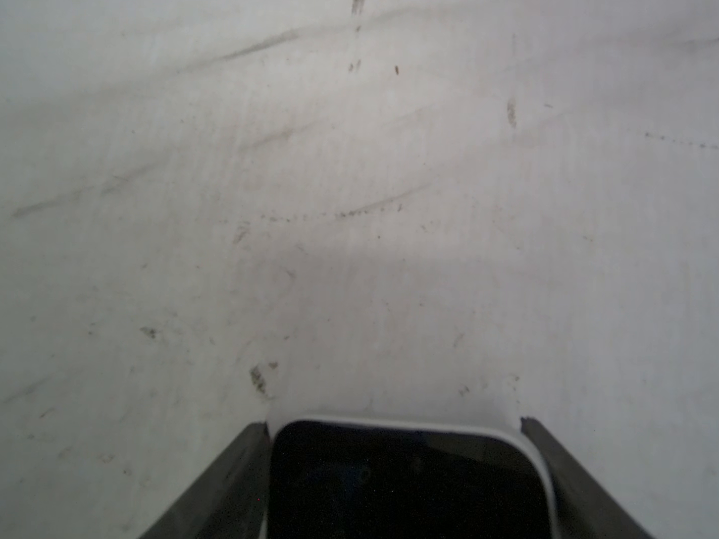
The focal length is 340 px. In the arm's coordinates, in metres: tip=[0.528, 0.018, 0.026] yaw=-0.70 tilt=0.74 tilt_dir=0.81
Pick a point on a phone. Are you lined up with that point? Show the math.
Phone: at (409, 492)
Spot straight below the gripper: (391, 441)
Gap right in the image ≈ 0.004 m
Gap up in the image ≈ -0.011 m
Image right, in the arm's axes = (cos(yaw), sin(yaw)) = (cos(-0.70), sin(-0.70)) = (0.765, -0.644)
Image up, in the arm's axes = (-sin(yaw), cos(yaw)) = (0.644, 0.765)
Move = gap right · image right + gap up · image up = 0.004 · (0.765, -0.644) + (-0.011) · (0.644, 0.765) = (-0.004, -0.011) m
Goal = tip + move = (0.528, 0.018) + (-0.004, -0.011) = (0.524, 0.007) m
Distance to move = √((-0.004)² + (-0.011)²) = 0.012 m
Lined up (within 0.02 m)? 0.012 < 0.02, so yes
